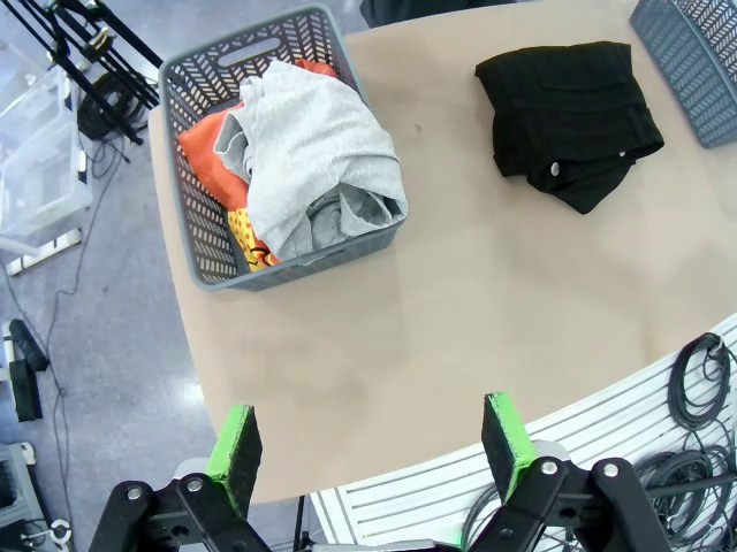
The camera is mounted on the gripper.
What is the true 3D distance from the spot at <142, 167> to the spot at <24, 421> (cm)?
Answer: 128.7
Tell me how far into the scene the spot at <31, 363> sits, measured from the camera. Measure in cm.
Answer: 138.6
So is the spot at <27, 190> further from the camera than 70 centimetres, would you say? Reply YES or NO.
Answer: YES
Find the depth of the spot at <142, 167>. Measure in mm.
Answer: 1515
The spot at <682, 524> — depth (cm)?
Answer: 53.8
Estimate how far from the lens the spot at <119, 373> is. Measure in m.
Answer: 1.417
